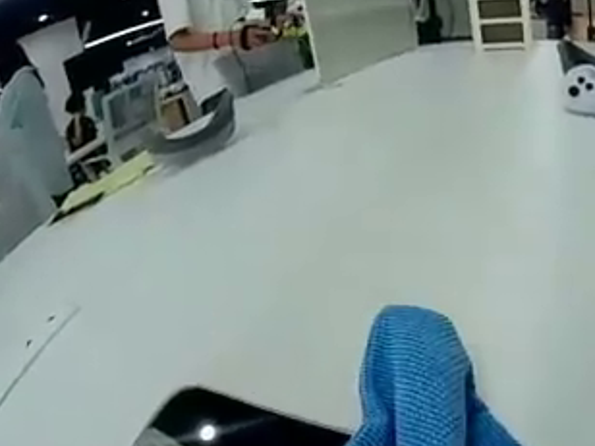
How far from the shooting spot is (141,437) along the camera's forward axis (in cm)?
17.3

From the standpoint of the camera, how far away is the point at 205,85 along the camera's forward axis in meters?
1.438

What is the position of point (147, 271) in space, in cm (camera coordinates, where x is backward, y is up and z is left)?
(-34.8, -3.7, 13.6)

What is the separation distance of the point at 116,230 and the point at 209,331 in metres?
0.321

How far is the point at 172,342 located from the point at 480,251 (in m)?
0.195

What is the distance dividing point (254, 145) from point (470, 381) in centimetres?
54.6

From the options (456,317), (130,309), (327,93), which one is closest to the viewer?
(456,317)

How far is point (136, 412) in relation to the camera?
198mm

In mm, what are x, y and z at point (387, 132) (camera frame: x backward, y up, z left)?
(-480, 112, -104)

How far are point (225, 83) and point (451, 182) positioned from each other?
50.68 inches

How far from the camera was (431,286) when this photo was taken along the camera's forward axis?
0.206 m

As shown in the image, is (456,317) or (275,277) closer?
(456,317)

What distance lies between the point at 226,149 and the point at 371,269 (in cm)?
47.6

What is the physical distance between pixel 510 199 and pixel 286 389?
0.200m

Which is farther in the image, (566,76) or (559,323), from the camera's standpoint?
(566,76)

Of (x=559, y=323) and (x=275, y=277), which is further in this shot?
(x=275, y=277)

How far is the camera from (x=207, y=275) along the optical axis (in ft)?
0.984

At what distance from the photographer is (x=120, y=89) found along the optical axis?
2259 mm

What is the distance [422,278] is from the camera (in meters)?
0.215

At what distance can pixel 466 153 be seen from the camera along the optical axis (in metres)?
0.358

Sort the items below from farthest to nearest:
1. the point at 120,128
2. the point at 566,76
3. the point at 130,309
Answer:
the point at 120,128, the point at 566,76, the point at 130,309

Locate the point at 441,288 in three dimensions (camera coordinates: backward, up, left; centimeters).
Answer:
(-20.2, -3.4, -7.5)

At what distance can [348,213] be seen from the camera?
0.314 metres
